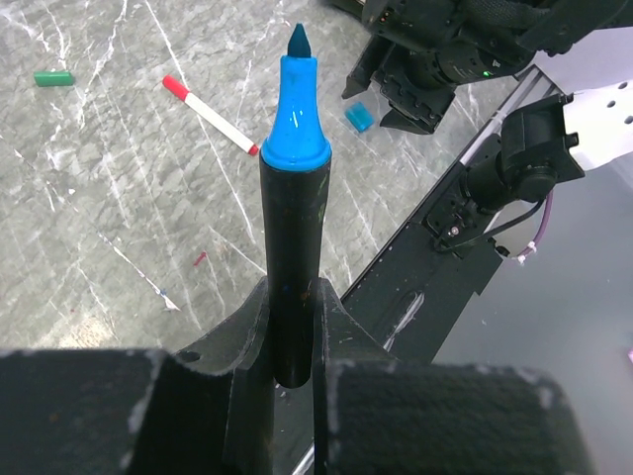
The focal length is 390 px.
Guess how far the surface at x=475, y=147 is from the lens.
535 mm
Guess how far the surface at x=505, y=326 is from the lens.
463 mm
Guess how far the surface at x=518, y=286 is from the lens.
487 mm
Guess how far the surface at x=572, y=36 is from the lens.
232 mm
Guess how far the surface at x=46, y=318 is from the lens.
319 mm
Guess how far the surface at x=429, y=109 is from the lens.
378 mm
